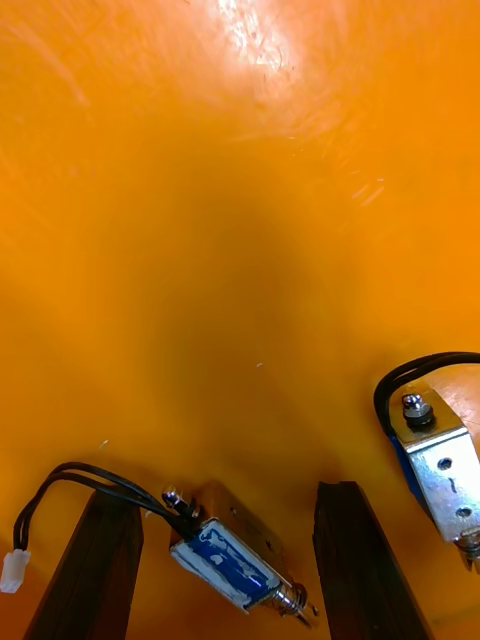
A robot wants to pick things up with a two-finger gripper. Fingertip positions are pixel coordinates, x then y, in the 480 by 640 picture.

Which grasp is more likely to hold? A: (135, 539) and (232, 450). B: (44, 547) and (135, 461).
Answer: A

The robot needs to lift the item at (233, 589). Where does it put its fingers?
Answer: [[190, 579], [284, 491]]

